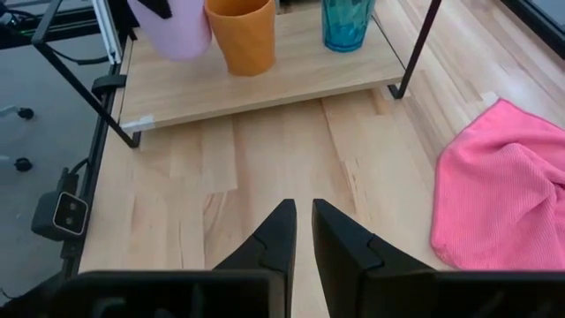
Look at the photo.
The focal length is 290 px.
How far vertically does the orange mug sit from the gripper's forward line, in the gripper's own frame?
Up by 0.095 m.
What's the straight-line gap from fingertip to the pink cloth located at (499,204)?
0.313 m.
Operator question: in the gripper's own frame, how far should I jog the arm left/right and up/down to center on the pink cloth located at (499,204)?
Right by 0.234 m and down by 0.100 m.
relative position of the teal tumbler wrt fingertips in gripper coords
Right by 0.074 m, up by 0.105 m and forward by 0.309 m.
